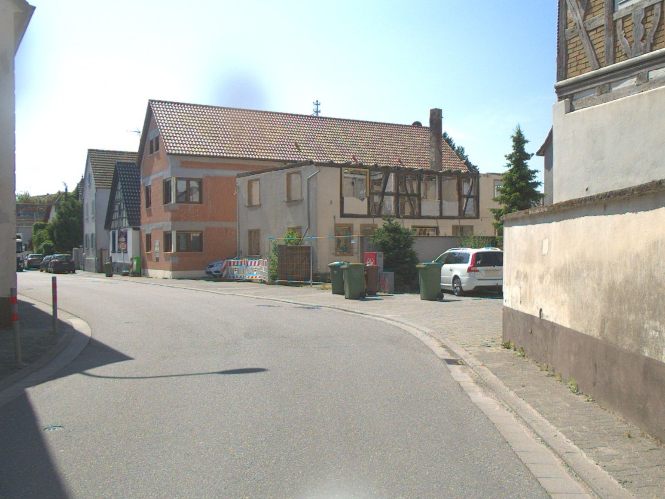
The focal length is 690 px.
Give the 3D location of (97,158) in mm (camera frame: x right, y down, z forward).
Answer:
(-20141, -7474, 60664)

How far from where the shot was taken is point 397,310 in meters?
17.9

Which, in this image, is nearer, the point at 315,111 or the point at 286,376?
the point at 286,376

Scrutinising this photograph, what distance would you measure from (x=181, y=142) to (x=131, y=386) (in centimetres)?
3527

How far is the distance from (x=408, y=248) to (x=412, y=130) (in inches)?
1168

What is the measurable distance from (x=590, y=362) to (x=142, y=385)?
490 centimetres

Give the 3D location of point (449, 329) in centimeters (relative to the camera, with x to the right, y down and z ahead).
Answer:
(229, 148, 1345)

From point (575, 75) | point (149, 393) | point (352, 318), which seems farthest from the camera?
point (352, 318)

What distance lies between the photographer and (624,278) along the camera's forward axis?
616cm

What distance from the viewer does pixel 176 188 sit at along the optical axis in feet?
135

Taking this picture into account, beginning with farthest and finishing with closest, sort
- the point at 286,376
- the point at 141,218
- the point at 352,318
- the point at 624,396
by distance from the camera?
1. the point at 141,218
2. the point at 352,318
3. the point at 286,376
4. the point at 624,396

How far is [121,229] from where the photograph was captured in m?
51.2

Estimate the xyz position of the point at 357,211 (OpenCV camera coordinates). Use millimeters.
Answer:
(1201, -1715, 33096)

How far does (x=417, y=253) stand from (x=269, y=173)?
12816mm

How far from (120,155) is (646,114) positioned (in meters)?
57.8

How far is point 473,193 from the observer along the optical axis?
4274 cm

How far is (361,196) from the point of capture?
36.9m

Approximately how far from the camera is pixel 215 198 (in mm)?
42221

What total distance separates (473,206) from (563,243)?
30.1 m

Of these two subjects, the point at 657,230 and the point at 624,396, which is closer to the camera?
the point at 657,230

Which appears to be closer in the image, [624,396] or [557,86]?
[624,396]

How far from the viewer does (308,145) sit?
4626cm

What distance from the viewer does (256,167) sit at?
4346cm
